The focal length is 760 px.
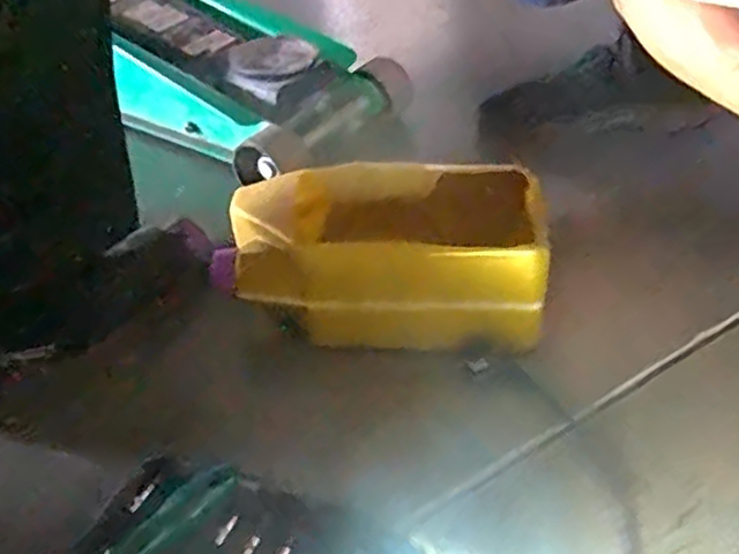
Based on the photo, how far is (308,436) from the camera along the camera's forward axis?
593 mm

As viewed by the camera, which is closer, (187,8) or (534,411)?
(534,411)

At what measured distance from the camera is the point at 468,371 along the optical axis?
0.64m

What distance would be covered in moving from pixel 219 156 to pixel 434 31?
0.84m

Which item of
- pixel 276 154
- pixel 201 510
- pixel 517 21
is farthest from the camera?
pixel 517 21

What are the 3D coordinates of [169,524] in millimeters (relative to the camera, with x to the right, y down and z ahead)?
(-140, 173, 529)

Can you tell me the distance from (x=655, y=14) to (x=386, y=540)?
21.25 inches

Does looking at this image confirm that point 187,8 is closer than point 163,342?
No

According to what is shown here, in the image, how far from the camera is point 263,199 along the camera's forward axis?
728mm

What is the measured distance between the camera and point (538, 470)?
0.57 meters

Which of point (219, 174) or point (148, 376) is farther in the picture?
point (219, 174)

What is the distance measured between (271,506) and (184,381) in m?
0.12

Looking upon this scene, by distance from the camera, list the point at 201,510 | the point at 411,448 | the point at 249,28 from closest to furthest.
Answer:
1. the point at 201,510
2. the point at 411,448
3. the point at 249,28

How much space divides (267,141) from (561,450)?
47.1cm

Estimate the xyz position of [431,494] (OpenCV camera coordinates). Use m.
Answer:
(0.046, 0.160, 0.557)

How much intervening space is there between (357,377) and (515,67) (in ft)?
3.46

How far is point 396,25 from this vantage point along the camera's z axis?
165.4cm

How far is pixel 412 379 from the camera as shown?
64.1 cm

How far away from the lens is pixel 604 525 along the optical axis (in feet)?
1.78

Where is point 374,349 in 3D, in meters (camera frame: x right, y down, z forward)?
(0.005, 0.063, 0.663)

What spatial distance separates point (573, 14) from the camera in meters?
1.36

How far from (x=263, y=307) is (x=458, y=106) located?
1074 mm

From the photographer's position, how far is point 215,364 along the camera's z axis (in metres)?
0.61
